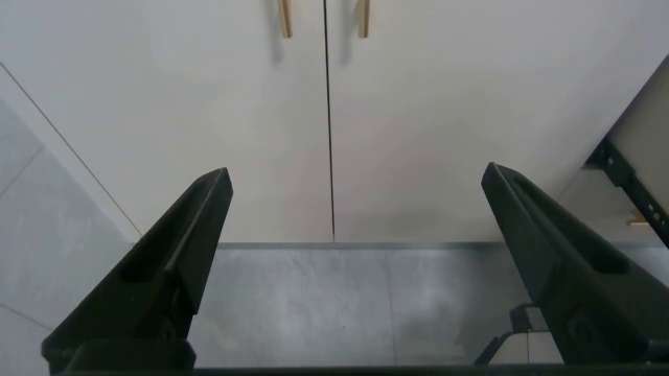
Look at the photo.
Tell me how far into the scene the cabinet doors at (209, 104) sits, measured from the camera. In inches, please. 17 inches
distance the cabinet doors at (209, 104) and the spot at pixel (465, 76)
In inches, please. 12 inches
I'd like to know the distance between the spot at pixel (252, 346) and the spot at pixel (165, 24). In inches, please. 22 inches
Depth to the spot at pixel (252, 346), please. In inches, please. 26 inches
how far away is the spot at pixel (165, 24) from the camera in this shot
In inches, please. 14 inches
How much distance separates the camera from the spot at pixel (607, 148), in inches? 19 inches
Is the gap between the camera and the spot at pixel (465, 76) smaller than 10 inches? no
